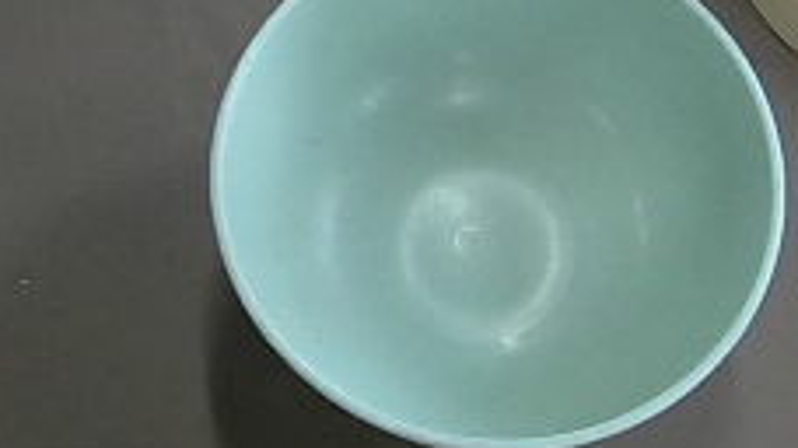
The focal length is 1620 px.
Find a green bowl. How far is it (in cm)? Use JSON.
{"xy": [498, 162], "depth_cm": 42.4}
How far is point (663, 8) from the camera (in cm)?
39.5
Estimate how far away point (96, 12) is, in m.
0.457
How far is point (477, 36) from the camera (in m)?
0.415
